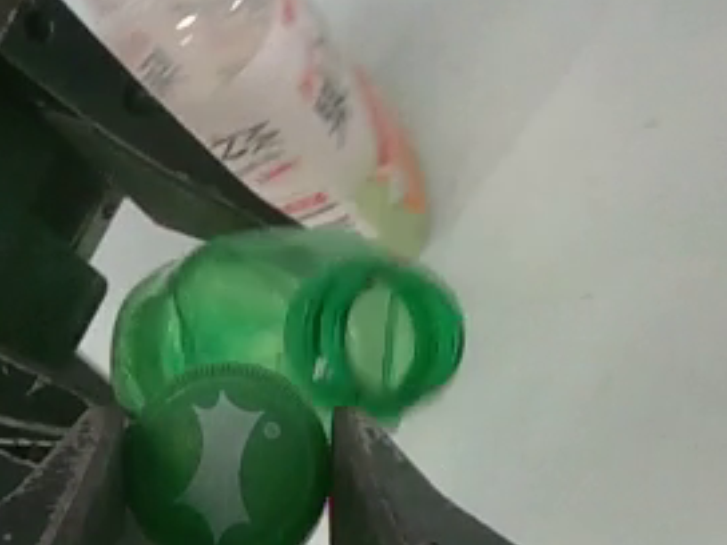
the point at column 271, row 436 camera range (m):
0.139
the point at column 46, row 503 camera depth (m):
0.100
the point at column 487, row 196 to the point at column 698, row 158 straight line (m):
0.094
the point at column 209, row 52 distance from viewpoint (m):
0.364
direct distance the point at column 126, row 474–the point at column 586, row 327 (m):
0.360
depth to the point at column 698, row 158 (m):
0.476
